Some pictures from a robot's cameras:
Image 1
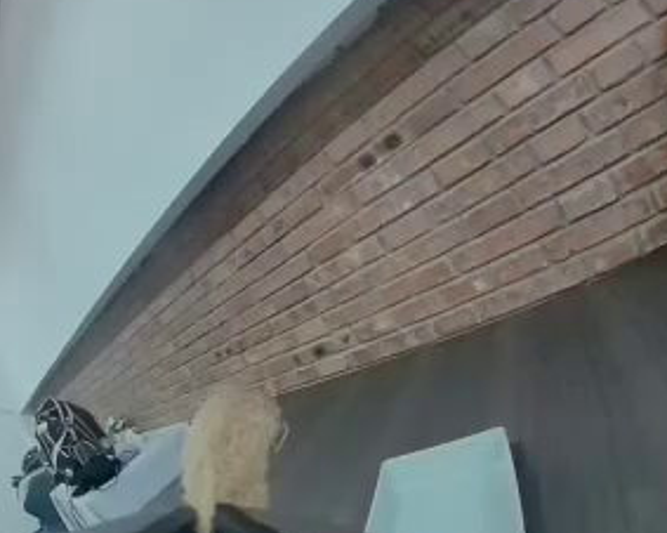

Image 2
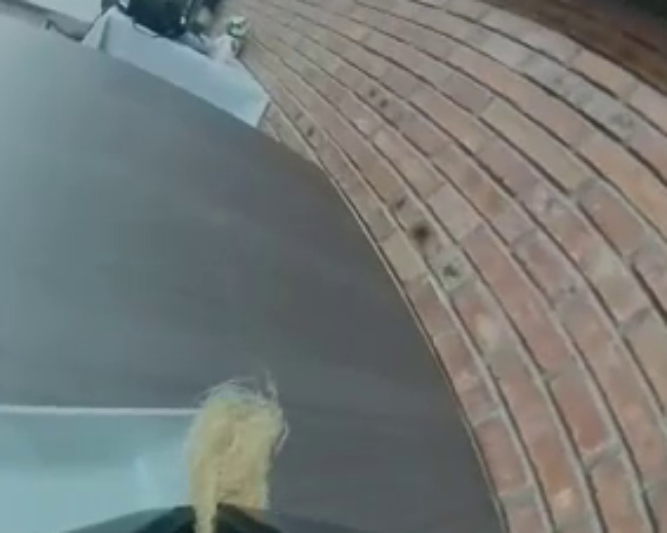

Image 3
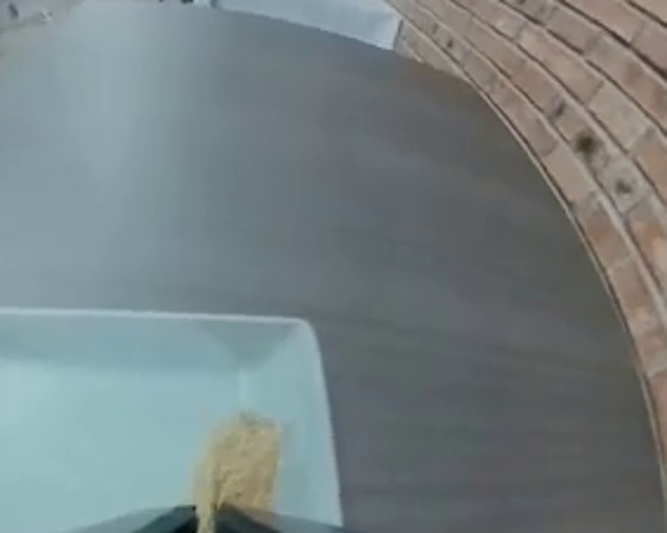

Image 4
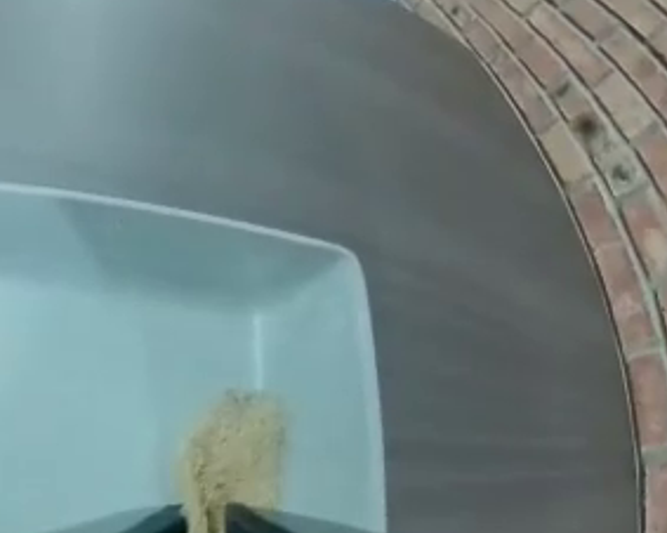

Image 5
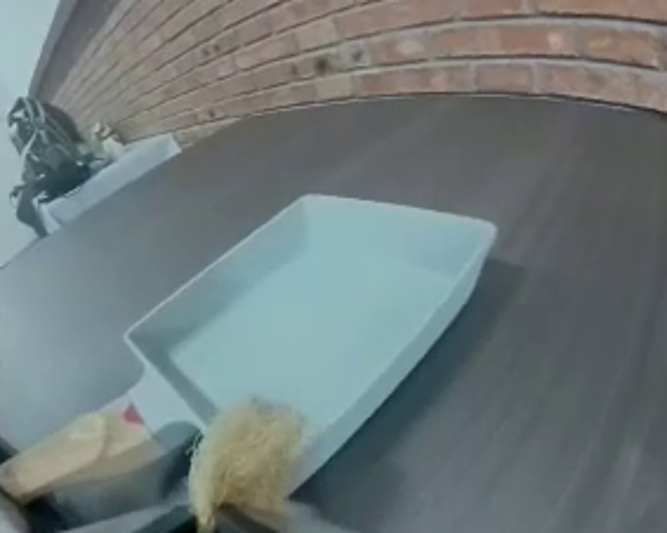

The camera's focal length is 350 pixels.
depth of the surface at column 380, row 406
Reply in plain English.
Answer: In camera coordinates, the surface at column 380, row 406 has a depth of 7 inches.
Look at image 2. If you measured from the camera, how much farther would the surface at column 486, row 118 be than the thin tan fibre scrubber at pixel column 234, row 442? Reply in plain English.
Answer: The front-to-back separation from the thin tan fibre scrubber at pixel column 234, row 442 back to the surface at column 486, row 118 is 21 inches.
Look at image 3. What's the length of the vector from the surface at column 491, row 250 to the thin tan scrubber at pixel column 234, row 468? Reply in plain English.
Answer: The straight-line distance between the surface at column 491, row 250 and the thin tan scrubber at pixel column 234, row 468 is 13 inches.
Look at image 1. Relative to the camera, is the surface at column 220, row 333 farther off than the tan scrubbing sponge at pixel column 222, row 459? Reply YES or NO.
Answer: YES
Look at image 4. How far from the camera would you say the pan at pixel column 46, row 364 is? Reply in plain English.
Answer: The depth of the pan at pixel column 46, row 364 is 4 inches.
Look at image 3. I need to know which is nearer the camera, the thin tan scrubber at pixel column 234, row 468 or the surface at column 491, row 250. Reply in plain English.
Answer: Comparing how far the thin tan scrubber at pixel column 234, row 468 and the surface at column 491, row 250 are from the camera, the nearer is the thin tan scrubber at pixel column 234, row 468.
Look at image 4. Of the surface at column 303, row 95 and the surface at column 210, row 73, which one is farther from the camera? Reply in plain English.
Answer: Between the surface at column 210, row 73 and the surface at column 303, row 95, the one lying at greater depth is the surface at column 303, row 95.
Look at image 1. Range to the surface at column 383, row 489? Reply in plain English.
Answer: Along the camera's viewing axis, the surface at column 383, row 489 is 17 inches out.
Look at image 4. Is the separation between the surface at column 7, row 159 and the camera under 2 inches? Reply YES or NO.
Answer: NO
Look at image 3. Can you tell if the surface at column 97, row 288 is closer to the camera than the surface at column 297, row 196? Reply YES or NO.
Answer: YES
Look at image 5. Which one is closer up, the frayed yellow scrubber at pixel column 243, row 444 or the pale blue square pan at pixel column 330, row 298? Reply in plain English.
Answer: Between the frayed yellow scrubber at pixel column 243, row 444 and the pale blue square pan at pixel column 330, row 298, the one more in the foreground is the frayed yellow scrubber.
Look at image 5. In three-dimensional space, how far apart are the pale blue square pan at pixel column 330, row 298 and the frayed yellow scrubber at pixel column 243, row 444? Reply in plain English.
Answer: The segment joining the pale blue square pan at pixel column 330, row 298 and the frayed yellow scrubber at pixel column 243, row 444 has a length of 6 inches.
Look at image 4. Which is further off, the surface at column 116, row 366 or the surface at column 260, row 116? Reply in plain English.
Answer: Looking at the surface at column 116, row 366 and the surface at column 260, row 116, the one further back is the surface at column 260, row 116.
